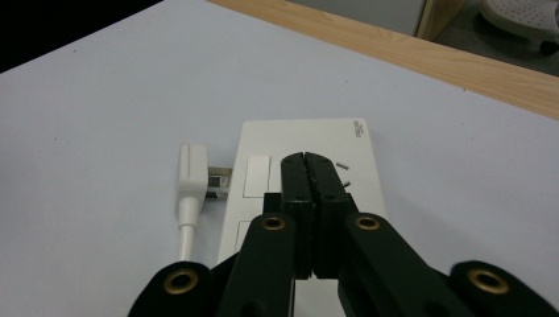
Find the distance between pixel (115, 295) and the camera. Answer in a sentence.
Relative to the camera, pixel (115, 295) sits at a depth of 0.157 meters.
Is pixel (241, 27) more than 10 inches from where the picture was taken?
yep
